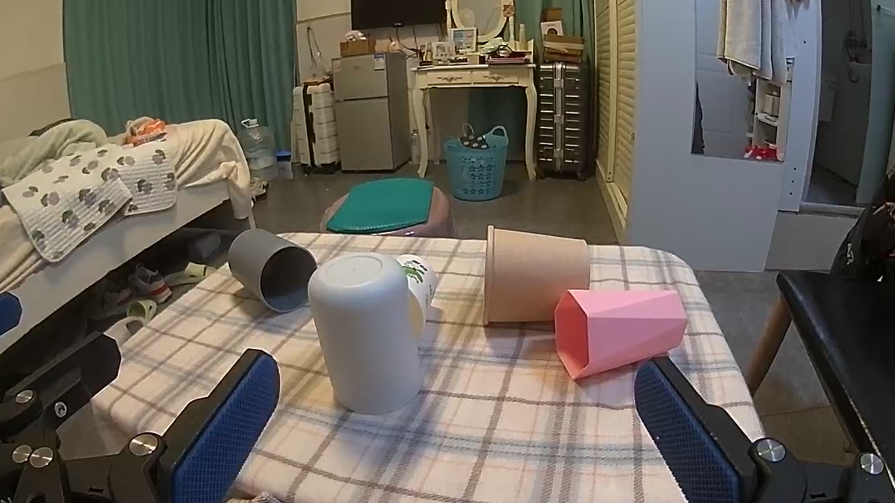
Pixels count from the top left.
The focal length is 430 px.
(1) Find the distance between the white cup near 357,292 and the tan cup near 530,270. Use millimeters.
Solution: 149 mm.
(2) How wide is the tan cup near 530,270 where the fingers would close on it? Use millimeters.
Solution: 88 mm.
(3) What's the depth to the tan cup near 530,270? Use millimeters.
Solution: 342 mm.
